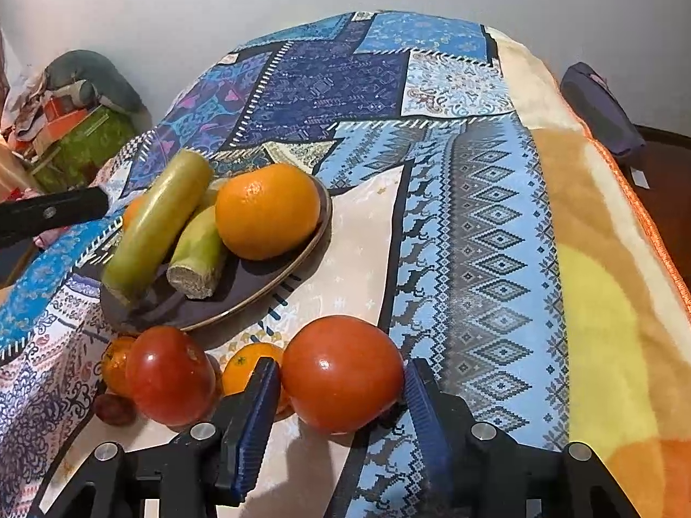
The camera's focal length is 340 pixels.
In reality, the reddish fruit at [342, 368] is 4cm wide.
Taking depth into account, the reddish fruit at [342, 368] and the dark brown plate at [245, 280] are 12cm apart.
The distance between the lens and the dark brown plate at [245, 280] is 20cm.
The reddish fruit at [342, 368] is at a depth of 11cm.
